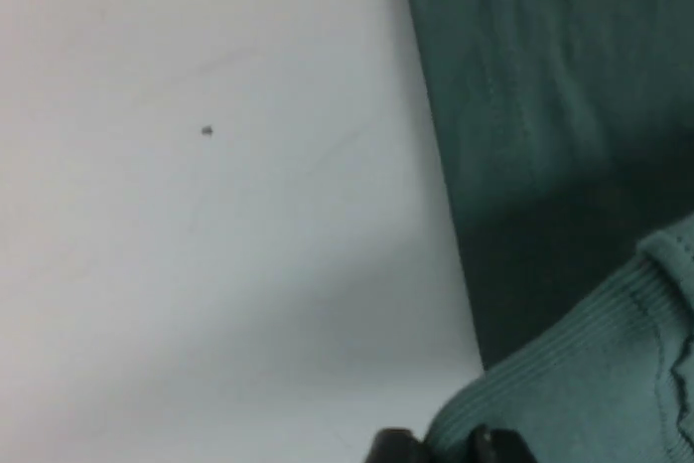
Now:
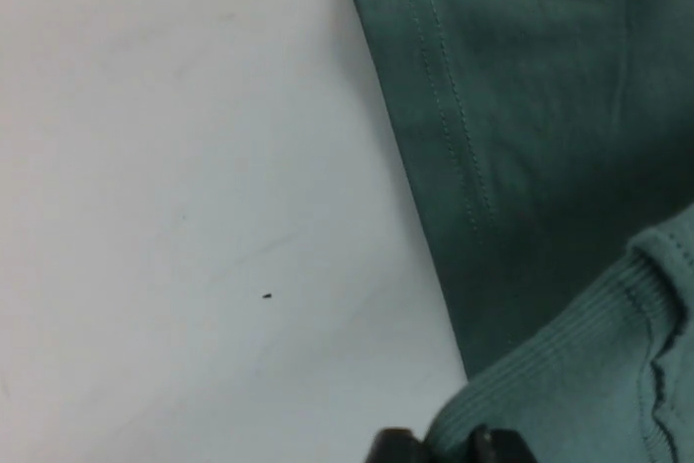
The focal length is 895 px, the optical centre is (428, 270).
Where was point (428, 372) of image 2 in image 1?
[410, 239]
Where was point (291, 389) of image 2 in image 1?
[242, 248]
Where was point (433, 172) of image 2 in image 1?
out of view
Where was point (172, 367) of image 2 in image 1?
[95, 208]
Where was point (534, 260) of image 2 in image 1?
[552, 111]
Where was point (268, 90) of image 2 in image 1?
out of view
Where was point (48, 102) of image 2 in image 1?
out of view
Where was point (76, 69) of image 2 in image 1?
out of view
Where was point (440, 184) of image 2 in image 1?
[443, 4]
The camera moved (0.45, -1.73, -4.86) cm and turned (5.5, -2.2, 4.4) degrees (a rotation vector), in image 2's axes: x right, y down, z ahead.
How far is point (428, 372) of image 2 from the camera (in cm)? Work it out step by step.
Same point in image 1: (410, 239)
Lens distortion: small
With the camera's turn undone = (410, 239) rotated by (-5.5, 2.2, -4.4) degrees = (445, 325)
Disparity in y = 325 − 372 = -47 px
Pixels from centre = 325 − 270 = 55 px
Depth = (focal length × move down − pixels from centre × move ahead) / disparity = (895 × (-1.73) − 55 × (-4.86)) / (-47) = (-1548.35 − (-267.3)) / (-47) = -1281.05 / (-47) = 27.3 cm
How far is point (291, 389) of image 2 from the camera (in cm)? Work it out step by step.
Same point in image 1: (242, 248)
Lens distortion: small
With the camera's turn undone = (242, 248) rotated by (-5.5, 2.2, -4.4) degrees = (279, 347)
Disparity in y = 347 − 389 = -42 px
Pixels from centre = 347 − 270 = 77 px
Depth = (focal length × move down − pixels from centre × move ahead) / disparity = (895 × (-1.73) − 77 × (-4.86)) / (-42) = (-1548.35 − (-374.22)) / (-42) = -1174.13 / (-42) = 28.0 cm
